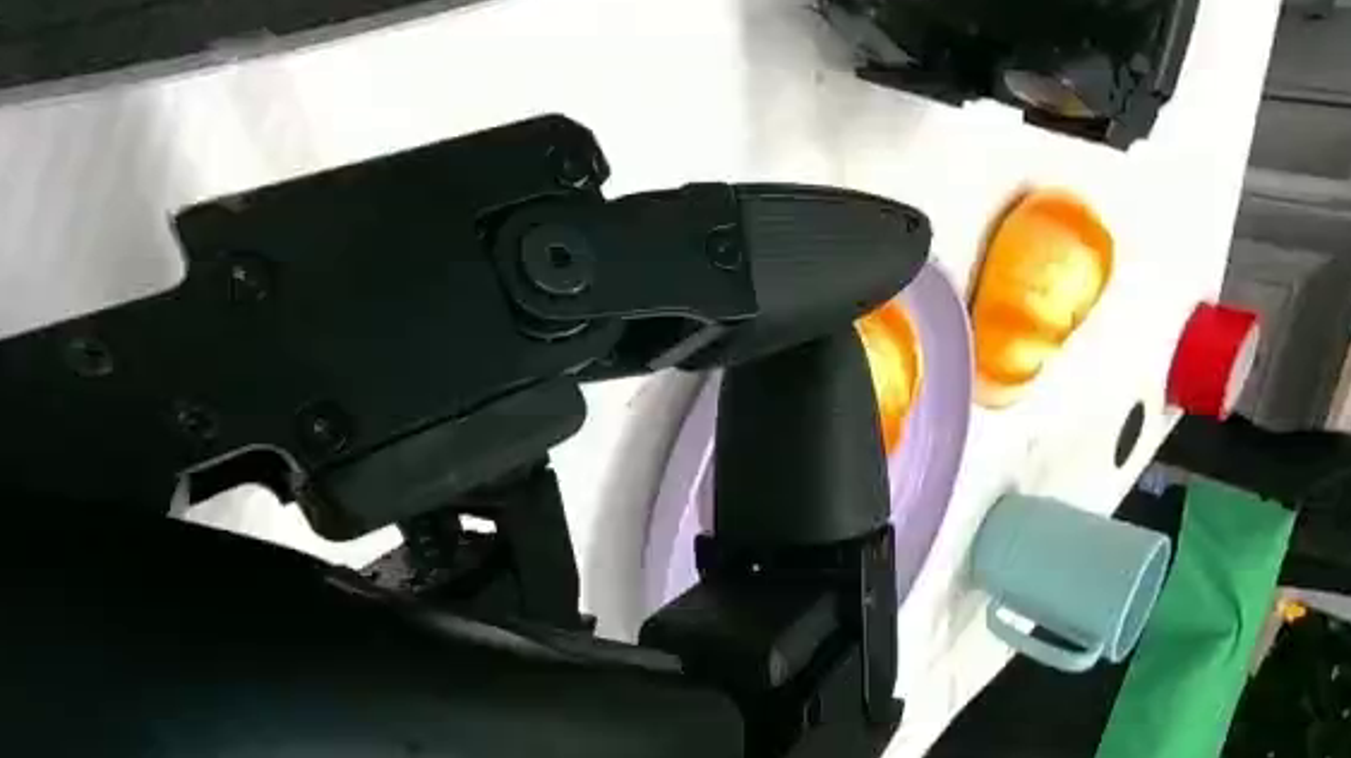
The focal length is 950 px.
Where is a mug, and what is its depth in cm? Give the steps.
Position in the image: (1057, 564)
Endpoints: (972, 556), (1147, 614)
Apparent size = sqrt((1147 - 972)^2 + (614 - 556)^2) = 184 px
Physical size ≈ 11.5 cm
Depth = focal length * physical size / apparent size = 950 * 11.5 / 184 = 59.4 cm
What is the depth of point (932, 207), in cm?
38.6
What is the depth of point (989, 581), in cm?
57.7
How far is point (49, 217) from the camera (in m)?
0.15
